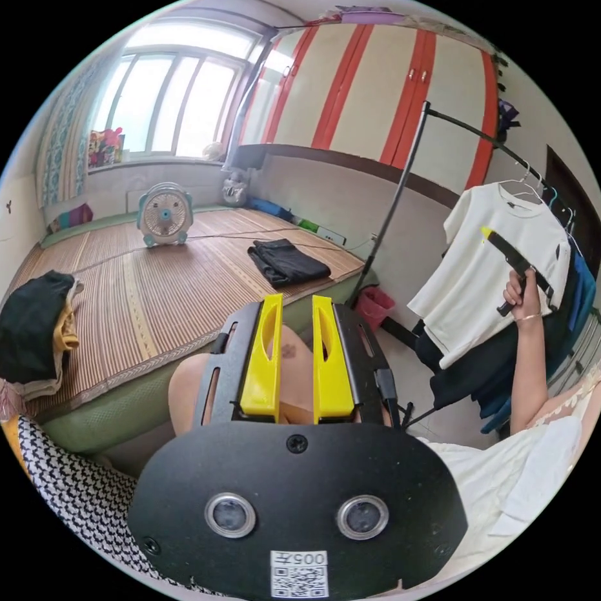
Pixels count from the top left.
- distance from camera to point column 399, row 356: 1583 millimetres.
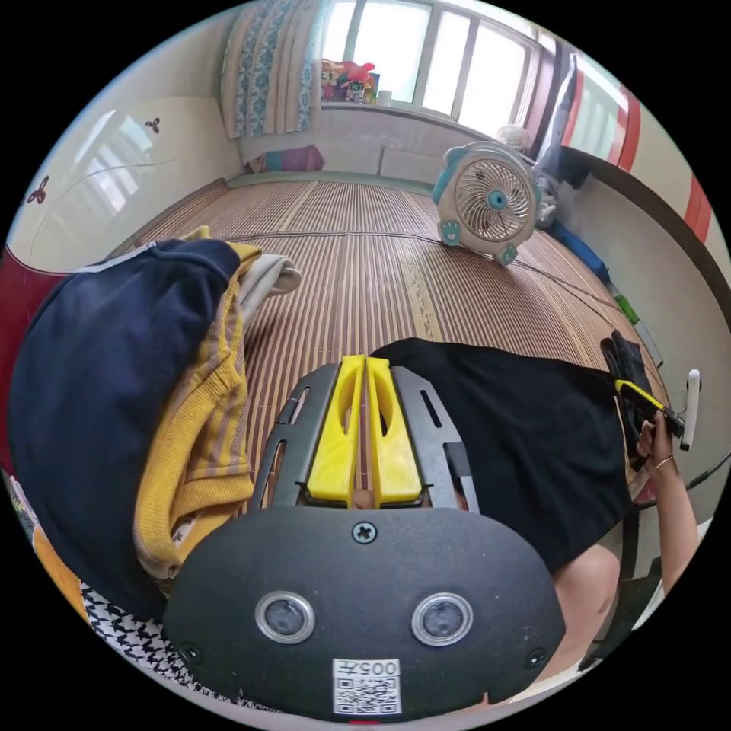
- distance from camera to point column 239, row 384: 191 millimetres.
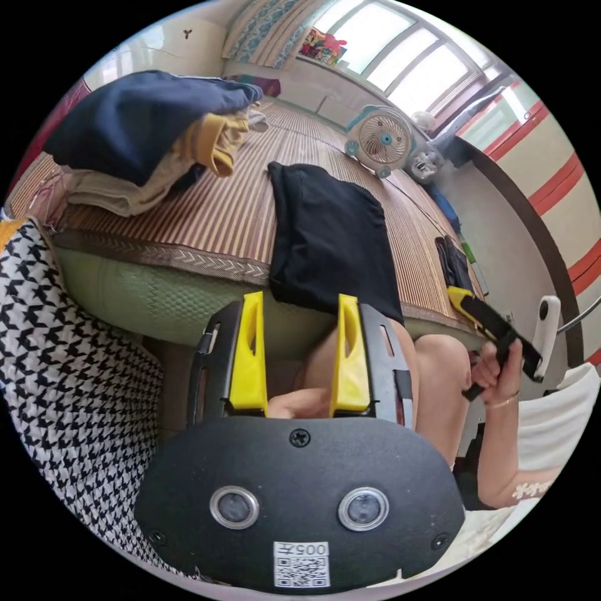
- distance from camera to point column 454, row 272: 582 millimetres.
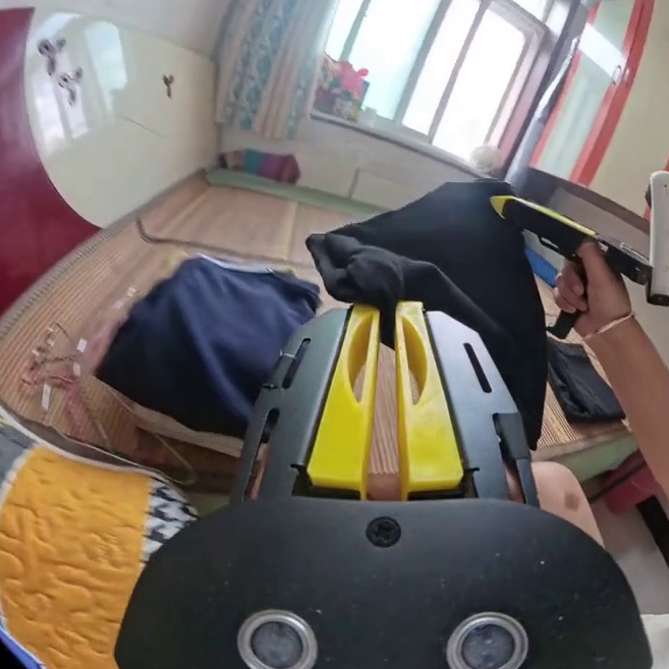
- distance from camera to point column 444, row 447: 67 millimetres.
